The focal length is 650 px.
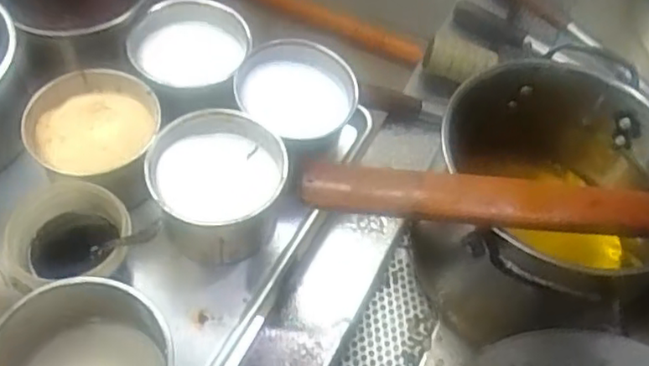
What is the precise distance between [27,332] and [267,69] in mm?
336

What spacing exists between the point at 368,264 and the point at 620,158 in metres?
0.283

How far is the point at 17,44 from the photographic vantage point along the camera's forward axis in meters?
0.619

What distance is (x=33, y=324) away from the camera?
20.83 inches

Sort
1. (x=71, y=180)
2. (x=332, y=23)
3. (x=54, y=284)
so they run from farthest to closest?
1. (x=332, y=23)
2. (x=71, y=180)
3. (x=54, y=284)

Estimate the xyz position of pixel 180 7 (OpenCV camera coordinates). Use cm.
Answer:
(-15.6, -19.0, 70.4)

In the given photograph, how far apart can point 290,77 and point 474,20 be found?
36.4 centimetres

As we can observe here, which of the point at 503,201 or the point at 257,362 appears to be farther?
the point at 257,362

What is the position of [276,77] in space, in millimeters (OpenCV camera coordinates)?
(-51, -110, 681)

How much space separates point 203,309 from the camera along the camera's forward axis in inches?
23.36

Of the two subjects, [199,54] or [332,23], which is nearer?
[199,54]

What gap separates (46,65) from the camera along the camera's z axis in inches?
24.97

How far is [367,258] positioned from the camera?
2.272 ft

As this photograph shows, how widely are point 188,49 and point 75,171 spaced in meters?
0.229

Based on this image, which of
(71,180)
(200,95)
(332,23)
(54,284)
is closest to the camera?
(54,284)

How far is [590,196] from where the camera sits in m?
0.532

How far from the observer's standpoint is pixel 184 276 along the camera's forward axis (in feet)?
2.007

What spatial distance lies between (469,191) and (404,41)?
4.724 feet

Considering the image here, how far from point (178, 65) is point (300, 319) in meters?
0.332

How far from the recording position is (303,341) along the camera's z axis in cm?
63.5

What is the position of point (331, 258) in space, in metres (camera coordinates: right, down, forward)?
(0.008, 0.080, 0.692)

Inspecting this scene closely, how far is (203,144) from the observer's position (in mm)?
623
